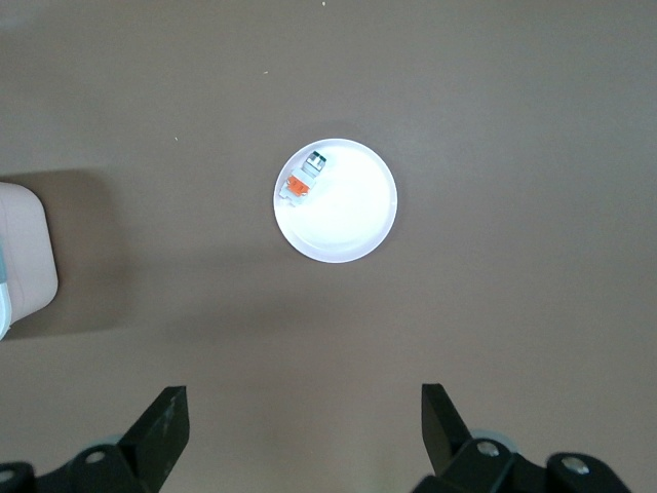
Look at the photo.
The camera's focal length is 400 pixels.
Does the gap between the lens and the white round plate at (x=349, y=211) exceed 0.3 meters?
yes
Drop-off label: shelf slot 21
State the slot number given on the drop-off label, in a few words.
Slot 21
Estimate how far the spot at pixel (x=402, y=326) lies from the spot at pixel (x=12, y=291) in the physical scene.
0.546 meters
What is the Euclidean distance between the spot at pixel (x=377, y=290) and the spot at pixel (x=84, y=135)?
0.506 meters
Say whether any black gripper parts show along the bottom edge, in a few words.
Yes, on both sides.
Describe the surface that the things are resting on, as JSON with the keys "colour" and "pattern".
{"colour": "greyish brown", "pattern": "plain"}
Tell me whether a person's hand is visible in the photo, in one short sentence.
No, there is no hand in view.
Roughly how far is the spot at pixel (x=399, y=215) from the white round plate at (x=349, y=211) in the actual scene?
0.078 meters
